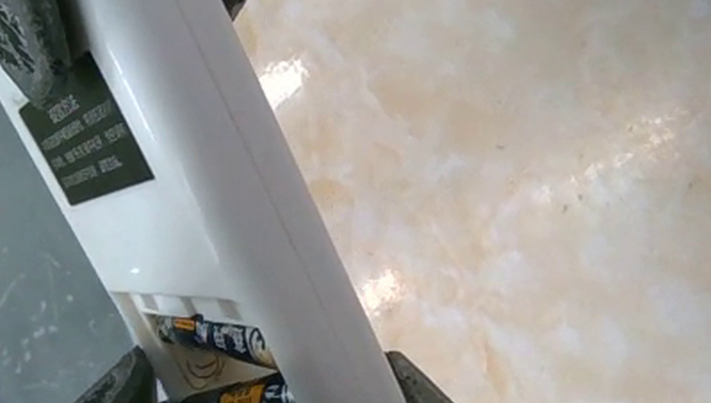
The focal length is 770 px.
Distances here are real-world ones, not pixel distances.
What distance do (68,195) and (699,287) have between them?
0.647 ft

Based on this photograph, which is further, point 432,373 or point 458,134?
point 432,373

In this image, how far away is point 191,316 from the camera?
0.11 m

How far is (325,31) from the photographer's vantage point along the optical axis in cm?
31.4

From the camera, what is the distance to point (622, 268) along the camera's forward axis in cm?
25.6

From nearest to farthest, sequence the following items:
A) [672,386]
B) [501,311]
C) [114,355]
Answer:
[672,386] → [501,311] → [114,355]

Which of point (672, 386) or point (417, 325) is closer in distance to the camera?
point (672, 386)

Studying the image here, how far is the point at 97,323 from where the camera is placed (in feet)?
1.44

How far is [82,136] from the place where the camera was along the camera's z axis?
0.10 meters

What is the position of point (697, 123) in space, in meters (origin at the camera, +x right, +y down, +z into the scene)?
(0.100, -0.022, 0.237)

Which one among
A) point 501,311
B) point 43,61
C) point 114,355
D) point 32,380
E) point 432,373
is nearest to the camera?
point 43,61

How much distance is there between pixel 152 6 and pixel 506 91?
0.657 ft

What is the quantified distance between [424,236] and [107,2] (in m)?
0.23

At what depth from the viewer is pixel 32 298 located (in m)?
0.48

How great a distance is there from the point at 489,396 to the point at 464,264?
0.169ft

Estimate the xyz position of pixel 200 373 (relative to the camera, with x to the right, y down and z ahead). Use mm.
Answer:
(-25, 27, 118)

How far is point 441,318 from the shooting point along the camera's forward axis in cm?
30.1

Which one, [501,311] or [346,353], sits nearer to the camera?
[346,353]

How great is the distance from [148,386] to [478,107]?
7.21 inches

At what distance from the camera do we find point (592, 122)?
10.04 inches

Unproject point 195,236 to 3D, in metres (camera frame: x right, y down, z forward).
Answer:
(-0.020, 0.004, 0.094)

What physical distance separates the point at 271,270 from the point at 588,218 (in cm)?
18.7

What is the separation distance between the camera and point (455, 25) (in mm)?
279
